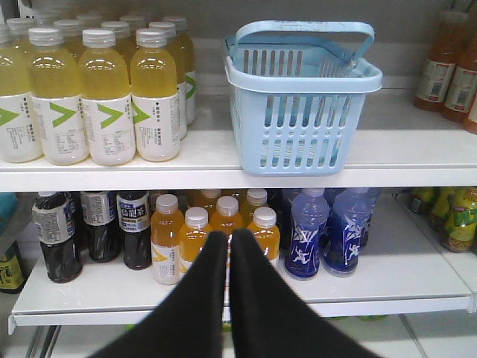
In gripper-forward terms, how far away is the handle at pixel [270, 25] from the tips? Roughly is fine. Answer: Looks like 34 centimeters.
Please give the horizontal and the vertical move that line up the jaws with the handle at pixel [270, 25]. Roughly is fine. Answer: Go 5 centimeters right and 6 centimeters up.
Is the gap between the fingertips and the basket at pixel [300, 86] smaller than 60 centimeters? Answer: yes
